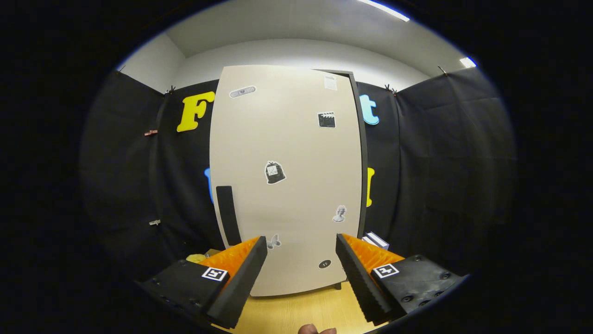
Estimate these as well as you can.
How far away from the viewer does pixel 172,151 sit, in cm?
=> Around 68.0 centimeters.
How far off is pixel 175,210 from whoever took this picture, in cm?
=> Somewhere near 67.6 centimeters.
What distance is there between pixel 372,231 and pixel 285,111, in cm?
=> The distance is about 113.6 centimeters.
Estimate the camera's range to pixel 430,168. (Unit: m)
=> Pixel 430,168 sits about 0.737 meters away.
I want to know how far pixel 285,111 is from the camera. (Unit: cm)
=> Pixel 285,111 sits about 29.7 centimeters away.
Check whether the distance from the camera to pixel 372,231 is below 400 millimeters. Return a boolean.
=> False
